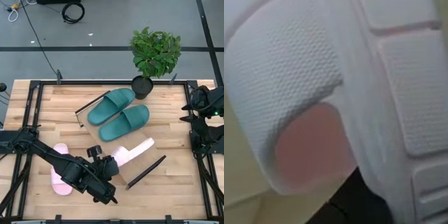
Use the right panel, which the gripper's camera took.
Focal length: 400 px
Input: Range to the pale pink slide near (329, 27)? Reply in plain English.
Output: The pale pink slide near (329, 27) has a depth from the camera of 74 mm.
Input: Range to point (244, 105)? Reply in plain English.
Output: Point (244, 105) has a depth from the camera of 85 mm.
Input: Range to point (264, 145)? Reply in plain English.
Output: Point (264, 145) has a depth from the camera of 85 mm.
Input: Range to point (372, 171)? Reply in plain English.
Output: Point (372, 171) has a depth from the camera of 71 mm.
